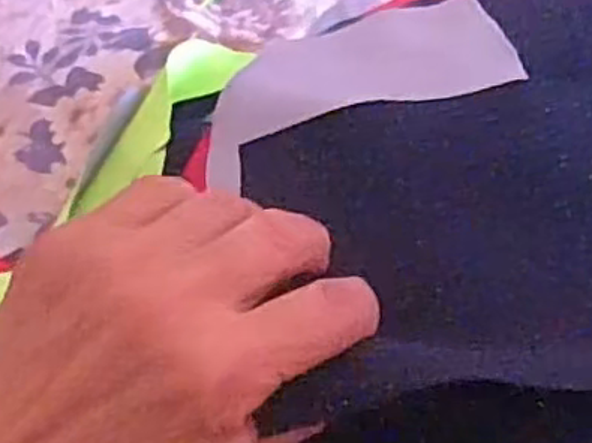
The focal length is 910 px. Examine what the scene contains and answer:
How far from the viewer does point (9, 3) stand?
854 millimetres

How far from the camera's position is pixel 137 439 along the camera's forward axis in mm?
215

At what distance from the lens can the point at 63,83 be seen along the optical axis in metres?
0.801

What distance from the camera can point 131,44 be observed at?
818mm

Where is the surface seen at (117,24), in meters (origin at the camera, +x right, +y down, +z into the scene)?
(-0.162, -0.179, 0.834)

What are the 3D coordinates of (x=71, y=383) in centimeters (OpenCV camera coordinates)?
(-5.3, 3.9, 21.7)

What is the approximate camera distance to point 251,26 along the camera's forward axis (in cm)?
83.5

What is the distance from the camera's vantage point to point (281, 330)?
228mm

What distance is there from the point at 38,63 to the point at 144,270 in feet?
2.080

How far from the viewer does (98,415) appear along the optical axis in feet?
0.711

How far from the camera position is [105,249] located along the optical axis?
0.759 ft

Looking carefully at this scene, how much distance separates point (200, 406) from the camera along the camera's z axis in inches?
8.47

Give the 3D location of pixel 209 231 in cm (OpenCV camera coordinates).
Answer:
(-2.3, 0.3, 24.0)
